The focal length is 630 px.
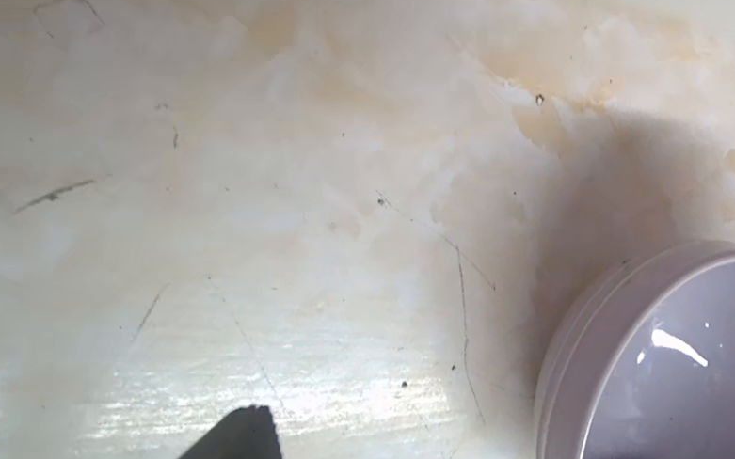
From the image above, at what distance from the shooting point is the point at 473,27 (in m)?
0.211

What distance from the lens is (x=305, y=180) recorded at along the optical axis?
8.28 inches

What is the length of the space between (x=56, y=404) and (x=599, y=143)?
18.3cm

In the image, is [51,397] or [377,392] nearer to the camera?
[51,397]

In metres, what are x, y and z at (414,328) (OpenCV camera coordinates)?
(0.018, 0.030, 0.230)

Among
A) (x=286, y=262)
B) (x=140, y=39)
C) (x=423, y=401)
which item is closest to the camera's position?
(x=140, y=39)

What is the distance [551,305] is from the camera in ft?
0.793

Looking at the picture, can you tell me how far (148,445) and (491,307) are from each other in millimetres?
109

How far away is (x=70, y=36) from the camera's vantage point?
7.44 inches

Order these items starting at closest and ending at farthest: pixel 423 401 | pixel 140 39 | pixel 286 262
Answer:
pixel 140 39 < pixel 286 262 < pixel 423 401

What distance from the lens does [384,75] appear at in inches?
8.20

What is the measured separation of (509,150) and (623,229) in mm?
61

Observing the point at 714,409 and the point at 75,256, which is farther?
the point at 714,409

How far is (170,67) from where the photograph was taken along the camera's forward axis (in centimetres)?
19.5

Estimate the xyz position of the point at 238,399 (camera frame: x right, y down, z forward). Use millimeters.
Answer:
(-35, 45, 221)

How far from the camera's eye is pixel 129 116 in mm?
197

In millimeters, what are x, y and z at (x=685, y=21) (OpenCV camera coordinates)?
(129, -78, 229)

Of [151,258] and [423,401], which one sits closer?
[151,258]

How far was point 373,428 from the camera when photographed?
23.4cm

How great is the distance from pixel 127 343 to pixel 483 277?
10.8cm

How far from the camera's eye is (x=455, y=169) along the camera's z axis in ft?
0.724

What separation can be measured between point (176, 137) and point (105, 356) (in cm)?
5.9

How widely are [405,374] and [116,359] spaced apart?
84mm
